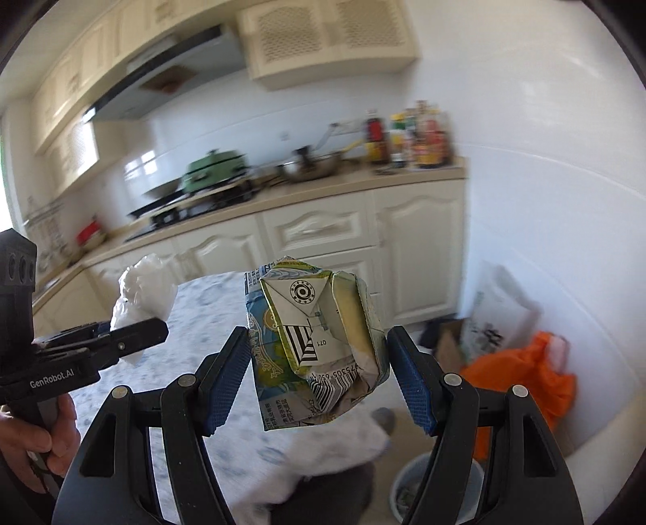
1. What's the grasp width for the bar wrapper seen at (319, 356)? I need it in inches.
2.2
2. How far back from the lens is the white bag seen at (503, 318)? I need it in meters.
0.551
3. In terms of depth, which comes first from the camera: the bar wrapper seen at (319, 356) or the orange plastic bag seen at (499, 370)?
bar wrapper
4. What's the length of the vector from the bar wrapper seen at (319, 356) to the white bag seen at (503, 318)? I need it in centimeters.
71.0
